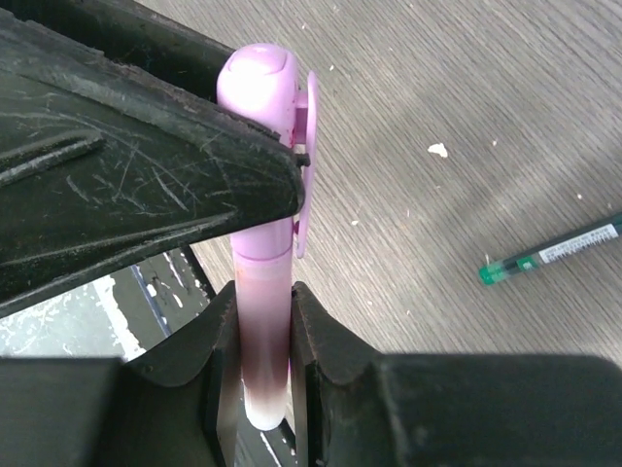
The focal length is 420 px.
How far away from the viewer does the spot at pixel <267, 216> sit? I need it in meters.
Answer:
0.078
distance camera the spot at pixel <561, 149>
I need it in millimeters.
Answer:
205
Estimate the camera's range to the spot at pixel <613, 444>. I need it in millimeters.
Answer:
31
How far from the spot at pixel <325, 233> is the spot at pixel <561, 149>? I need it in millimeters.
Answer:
131
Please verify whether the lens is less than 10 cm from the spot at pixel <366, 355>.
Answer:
Yes
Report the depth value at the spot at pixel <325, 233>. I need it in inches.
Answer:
10.6
